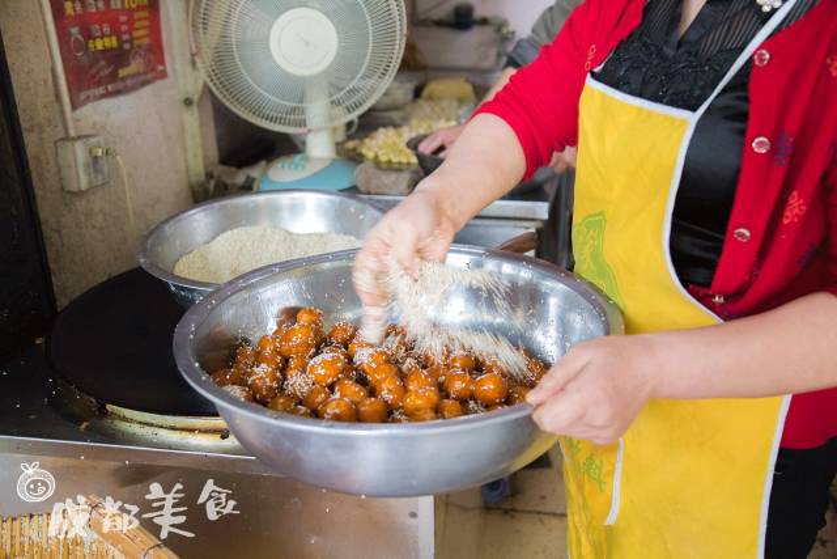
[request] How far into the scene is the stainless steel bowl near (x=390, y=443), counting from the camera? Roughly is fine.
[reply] 104 cm
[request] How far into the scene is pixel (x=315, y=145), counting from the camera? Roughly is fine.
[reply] 208 cm
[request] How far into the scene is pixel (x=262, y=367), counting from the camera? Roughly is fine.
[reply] 125 cm
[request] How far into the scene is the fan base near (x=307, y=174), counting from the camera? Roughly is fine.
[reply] 201 cm
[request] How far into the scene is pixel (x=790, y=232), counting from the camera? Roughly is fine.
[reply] 114 cm
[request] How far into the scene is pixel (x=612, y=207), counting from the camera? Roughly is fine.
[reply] 127 cm
